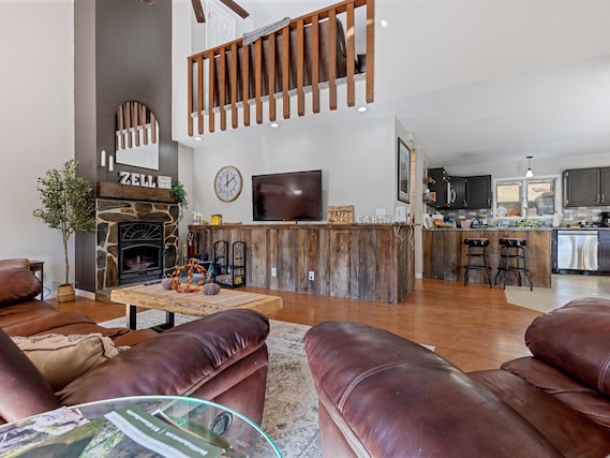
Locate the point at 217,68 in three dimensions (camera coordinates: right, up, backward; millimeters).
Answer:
(-1166, 2145, -4137)

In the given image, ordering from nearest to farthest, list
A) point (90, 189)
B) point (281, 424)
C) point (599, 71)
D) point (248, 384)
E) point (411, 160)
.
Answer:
1. point (248, 384)
2. point (281, 424)
3. point (599, 71)
4. point (90, 189)
5. point (411, 160)

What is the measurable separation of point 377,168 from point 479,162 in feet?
14.5

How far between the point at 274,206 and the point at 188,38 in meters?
3.20

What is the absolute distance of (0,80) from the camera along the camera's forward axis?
398cm

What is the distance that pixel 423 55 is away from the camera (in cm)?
347

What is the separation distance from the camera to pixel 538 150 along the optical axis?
617 centimetres

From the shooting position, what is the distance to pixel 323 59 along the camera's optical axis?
10.5ft

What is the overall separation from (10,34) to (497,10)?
5.82m

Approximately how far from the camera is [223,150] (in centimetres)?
574

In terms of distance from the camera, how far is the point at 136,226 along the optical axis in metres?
4.85

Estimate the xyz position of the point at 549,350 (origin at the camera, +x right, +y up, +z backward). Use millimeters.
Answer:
(875, -433, -1064)

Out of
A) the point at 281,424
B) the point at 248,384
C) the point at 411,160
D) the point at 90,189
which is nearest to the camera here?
the point at 248,384

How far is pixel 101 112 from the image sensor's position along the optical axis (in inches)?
174

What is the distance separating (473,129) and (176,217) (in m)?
5.16

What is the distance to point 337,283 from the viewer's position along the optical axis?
4.37m

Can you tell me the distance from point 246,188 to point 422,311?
354cm

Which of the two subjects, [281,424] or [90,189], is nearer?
[281,424]

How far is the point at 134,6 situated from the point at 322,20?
345 cm

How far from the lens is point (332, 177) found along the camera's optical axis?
469cm

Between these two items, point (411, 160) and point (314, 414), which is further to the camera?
point (411, 160)

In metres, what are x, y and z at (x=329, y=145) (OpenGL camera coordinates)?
(0.38, 1.29, -4.70)
